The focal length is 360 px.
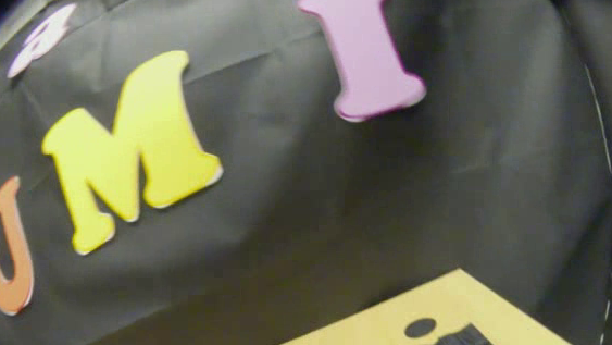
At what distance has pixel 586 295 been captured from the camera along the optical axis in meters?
0.53

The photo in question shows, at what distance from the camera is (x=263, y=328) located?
600mm

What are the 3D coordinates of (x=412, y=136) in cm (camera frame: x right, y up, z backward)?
(18.1, 7.5, -58.8)

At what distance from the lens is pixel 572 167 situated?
53.5cm

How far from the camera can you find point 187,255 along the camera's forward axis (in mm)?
578

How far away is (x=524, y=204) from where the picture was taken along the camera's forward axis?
561 millimetres

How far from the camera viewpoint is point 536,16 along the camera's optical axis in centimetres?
55.1

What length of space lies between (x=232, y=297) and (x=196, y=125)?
0.35 m

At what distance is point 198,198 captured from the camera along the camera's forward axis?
581 millimetres

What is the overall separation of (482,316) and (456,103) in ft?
1.40

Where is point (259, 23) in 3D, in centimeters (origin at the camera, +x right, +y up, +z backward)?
(-11.5, 32.2, -60.3)

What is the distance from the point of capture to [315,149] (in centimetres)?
58.0

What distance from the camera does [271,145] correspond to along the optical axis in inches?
22.80

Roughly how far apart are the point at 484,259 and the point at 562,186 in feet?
0.77

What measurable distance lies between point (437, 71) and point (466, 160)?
0.20 m

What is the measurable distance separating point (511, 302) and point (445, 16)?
0.67 meters

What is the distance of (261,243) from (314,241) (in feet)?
0.30

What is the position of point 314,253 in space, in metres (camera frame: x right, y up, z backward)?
(0.013, -0.156, -0.590)
